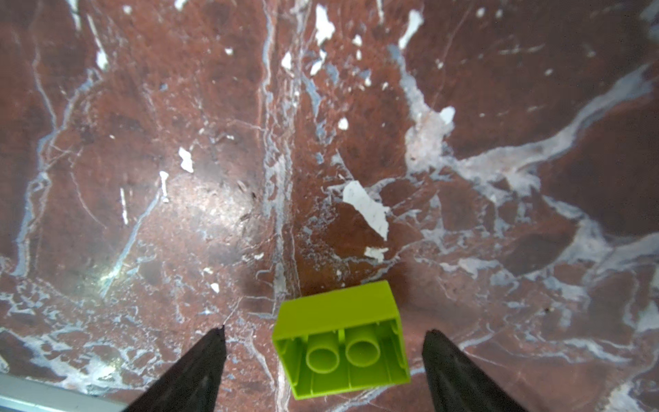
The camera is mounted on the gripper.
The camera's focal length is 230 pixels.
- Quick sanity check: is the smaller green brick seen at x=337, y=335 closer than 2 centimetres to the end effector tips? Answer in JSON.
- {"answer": true}
